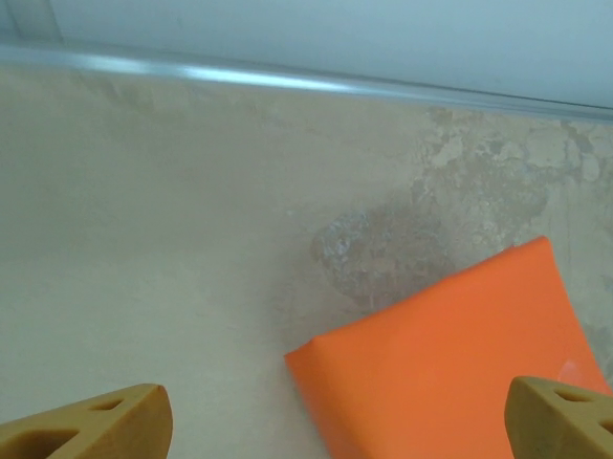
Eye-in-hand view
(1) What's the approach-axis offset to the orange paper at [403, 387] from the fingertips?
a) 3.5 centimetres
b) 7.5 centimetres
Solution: b
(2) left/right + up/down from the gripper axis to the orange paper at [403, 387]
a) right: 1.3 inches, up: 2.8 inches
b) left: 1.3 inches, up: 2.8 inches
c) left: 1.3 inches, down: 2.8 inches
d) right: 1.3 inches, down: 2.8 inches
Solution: d
